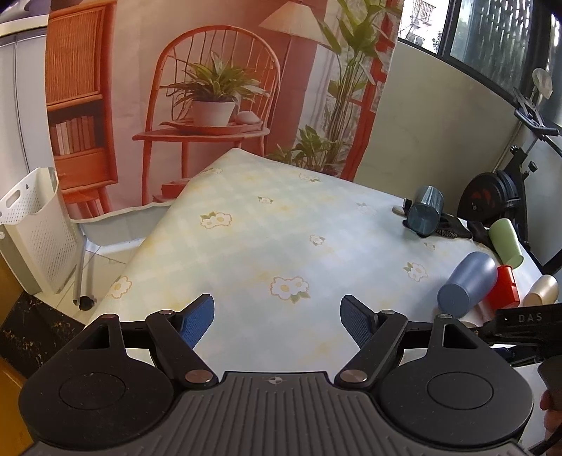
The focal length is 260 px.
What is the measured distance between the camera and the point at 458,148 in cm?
121.3

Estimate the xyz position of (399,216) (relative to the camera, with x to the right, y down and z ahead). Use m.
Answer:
(0.237, -0.040, 0.469)

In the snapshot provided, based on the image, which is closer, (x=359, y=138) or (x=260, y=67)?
(x=260, y=67)

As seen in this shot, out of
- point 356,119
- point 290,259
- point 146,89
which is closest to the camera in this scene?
point 290,259

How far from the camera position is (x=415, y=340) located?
0.09 m

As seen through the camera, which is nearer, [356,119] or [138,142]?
[138,142]

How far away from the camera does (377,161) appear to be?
1.35 meters

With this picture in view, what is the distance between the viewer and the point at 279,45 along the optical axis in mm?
654

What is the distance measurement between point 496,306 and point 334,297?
0.28 meters

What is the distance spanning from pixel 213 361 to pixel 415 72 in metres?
1.47

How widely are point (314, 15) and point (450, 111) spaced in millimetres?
972

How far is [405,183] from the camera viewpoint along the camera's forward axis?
4.609ft

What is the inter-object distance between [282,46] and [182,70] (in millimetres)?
316

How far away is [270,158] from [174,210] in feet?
2.11

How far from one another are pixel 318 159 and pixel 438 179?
87.4 centimetres

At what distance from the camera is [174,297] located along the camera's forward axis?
0.810ft

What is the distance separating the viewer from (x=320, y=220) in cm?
40.4

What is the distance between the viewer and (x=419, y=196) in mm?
430

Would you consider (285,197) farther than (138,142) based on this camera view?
No

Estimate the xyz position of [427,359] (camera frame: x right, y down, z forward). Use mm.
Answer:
(44, 36, 61)

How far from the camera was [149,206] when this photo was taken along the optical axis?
2.699 feet

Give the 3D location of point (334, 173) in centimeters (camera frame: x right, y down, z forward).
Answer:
(25.6, -28.2, 110.7)

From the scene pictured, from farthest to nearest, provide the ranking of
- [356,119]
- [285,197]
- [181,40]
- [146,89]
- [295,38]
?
[356,119] → [295,38] → [146,89] → [181,40] → [285,197]
